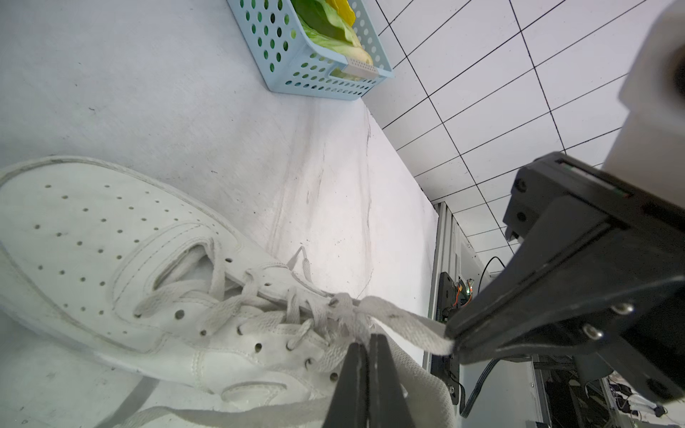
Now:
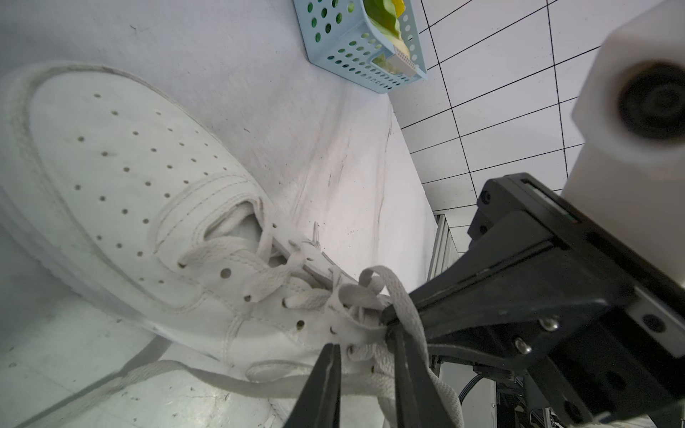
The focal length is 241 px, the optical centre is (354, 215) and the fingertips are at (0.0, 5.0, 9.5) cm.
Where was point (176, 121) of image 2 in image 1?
[125, 188]
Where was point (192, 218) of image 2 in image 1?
[143, 272]
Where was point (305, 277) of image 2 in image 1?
[257, 303]
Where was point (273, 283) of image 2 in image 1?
[223, 315]
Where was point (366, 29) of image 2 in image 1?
[311, 50]
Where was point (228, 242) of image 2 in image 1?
[176, 287]
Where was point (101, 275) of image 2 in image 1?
[75, 335]
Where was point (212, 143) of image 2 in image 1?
[164, 199]
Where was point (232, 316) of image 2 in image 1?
[193, 351]
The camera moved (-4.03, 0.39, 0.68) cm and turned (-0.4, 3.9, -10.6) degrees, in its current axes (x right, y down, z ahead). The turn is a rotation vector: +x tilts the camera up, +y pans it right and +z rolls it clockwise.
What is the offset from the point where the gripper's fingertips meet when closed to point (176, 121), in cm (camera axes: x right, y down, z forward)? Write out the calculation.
Match in image 1: (125, 188)
Lens distortion: small
Without the rotation = (125, 188) rotated by (0.4, -3.9, 10.6) degrees = (101, 138)
Parallax in x = 101 − 176 = -75 px
Pixels from centre = 101 − 354 = -253 px
Depth = (focal length × move right − pixels from centre × move ahead) / parallax = (241 × (-4.03) − (-253) × 0.68) / (-75) = (-971.23 − (-172.04)) / (-75) = -799.19 / (-75) = 10.7 cm
Right of the camera ≈ -7.9 cm
Down from the camera ≈ -3.9 cm
From the fingertips = (right, down, depth) − fingertips = (-7.9, -3.9, 10.7) − (0.0, 5.0, 9.5) = (-7.9, -8.9, 1.2) cm
Between the fingers? no
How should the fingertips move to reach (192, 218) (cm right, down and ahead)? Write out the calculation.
Match in image 1: (143, 272)
Lens distortion: small
Without the rotation = (143, 272) rotated by (0.4, -3.9, 10.6) degrees = (105, 230)
Parallax in x = 105 − 192 = -87 px
Pixels from centre = 105 − 354 = -249 px
Depth = (focal length × move right − pixels from centre × move ahead) / parallax = (241 × (-4.03) − (-249) × 0.68) / (-87) = (-971.23 − (-169.32)) / (-87) = -801.91 / (-87) = 9.2 cm
Right of the camera = (x − centre x) × depth / focal length = (192 − 354) × 9.2 / 241 = -6.2 cm
Down from the camera = (y − centre y) × depth / focal length = (218 − 215) × 9.2 / 241 = 0.1 cm
From the fingertips = (right, down, depth) − fingertips = (-6.2, 0.1, 9.2) − (0.0, 5.0, 9.5) = (-6.2, -4.9, -0.3) cm
Between the fingers? no
